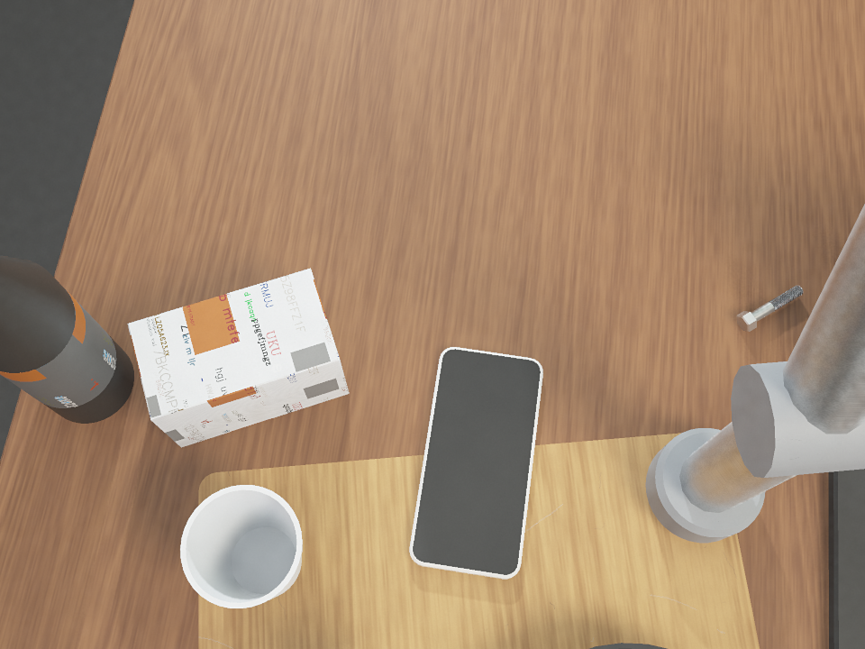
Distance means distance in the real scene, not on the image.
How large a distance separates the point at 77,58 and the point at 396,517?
4.483 ft

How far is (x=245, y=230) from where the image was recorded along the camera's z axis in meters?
0.68

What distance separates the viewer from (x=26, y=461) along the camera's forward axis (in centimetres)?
61.9

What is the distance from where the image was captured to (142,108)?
713mm

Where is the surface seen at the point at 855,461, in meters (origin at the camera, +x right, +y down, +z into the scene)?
(0.189, 0.062, 0.416)

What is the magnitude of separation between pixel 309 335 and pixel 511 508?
0.17m

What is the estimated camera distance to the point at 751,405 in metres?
0.43

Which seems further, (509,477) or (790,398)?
(509,477)

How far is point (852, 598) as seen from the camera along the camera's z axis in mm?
581

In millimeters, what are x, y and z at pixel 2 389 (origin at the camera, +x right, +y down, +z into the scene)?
(-674, 102, 1454)

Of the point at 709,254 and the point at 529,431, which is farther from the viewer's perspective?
the point at 709,254

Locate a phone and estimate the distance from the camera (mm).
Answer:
[478, 463], 612 mm

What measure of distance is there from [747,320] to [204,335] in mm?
366

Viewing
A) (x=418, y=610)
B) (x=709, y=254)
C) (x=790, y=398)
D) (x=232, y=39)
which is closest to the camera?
(x=790, y=398)

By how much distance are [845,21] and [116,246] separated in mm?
596

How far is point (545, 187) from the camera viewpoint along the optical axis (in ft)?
2.27

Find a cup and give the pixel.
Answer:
(241,547)

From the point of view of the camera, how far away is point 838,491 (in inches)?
23.78

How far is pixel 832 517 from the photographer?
1.977ft
